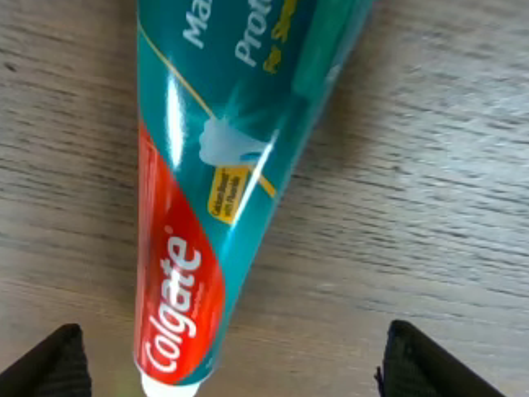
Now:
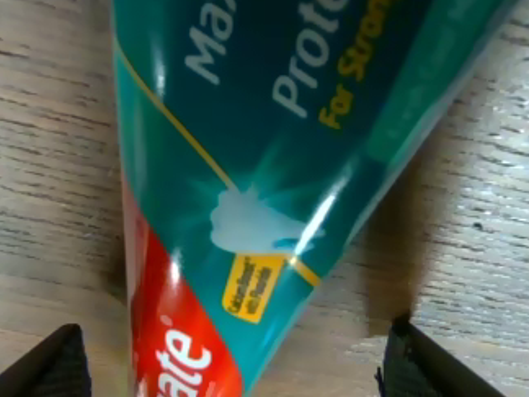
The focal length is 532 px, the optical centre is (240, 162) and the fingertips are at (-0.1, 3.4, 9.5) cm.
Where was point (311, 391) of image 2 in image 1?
[285, 336]
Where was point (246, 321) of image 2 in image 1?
[225, 222]
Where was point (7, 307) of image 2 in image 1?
[34, 260]
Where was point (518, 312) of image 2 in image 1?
[440, 247]
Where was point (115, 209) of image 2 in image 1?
[128, 161]
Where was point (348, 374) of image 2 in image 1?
[317, 317]
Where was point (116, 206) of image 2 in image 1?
[130, 156]
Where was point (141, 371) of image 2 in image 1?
[148, 284]
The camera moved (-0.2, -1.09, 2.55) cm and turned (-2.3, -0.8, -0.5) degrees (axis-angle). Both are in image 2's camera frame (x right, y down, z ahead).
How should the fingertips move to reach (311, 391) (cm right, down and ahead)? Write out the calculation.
Same point in image 1: (285, 336)
Lens distortion: small
Corrected for the turn = (285, 336) rotated by (2.3, 0.8, 0.5) degrees = (290, 313)
Parallax in y = 313 - 391 = -78 px
Pixels from centre = 313 - 162 = 151 px
Depth = (focal length * move down - pixels from centre * move ahead) / parallax = (532 * (-1.09) - 151 * 2.55) / (-78) = (-579.88 - 385.05) / (-78) = -964.93 / (-78) = 12.4 cm
Right of the camera = (x - centre x) * depth / focal length = (311 - 240) * 12.4 / 532 = 1.7 cm
Down from the camera = (y - centre y) * depth / focal length = (391 - 162) * 12.4 / 532 = 5.3 cm
From the fingertips = (right, down, depth) - fingertips = (1.7, 5.3, 12.4) - (-0.1, 3.4, 9.5) = (1.8, 1.9, 2.9) cm
If I closed now, would that point be between the fingertips? no
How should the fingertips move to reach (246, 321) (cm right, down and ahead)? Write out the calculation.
Same point in image 1: (225, 222)
Lens distortion: small
Corrected for the turn = (225, 222) rotated by (2.3, 0.8, 0.5) degrees = (232, 200)
Parallax in y = 200 - 321 = -121 px
Pixels from centre = 200 - 162 = 38 px
Depth = (focal length * move down - pixels from centre * move ahead) / parallax = (532 * (-1.09) - 38 * 2.55) / (-121) = (-579.88 - 96.9) / (-121) = -676.78 / (-121) = 5.6 cm
Right of the camera = (x - centre x) * depth / focal length = (246 - 240) * 5.6 / 532 = 0.1 cm
Down from the camera = (y - centre y) * depth / focal length = (321 - 162) * 5.6 / 532 = 1.7 cm
From the fingertips = (right, down, depth) - fingertips = (0.1, 1.7, 5.6) - (-0.1, 3.4, 9.5) = (0.2, -1.7, -3.9) cm
If I closed now, would that point be between the fingertips? no
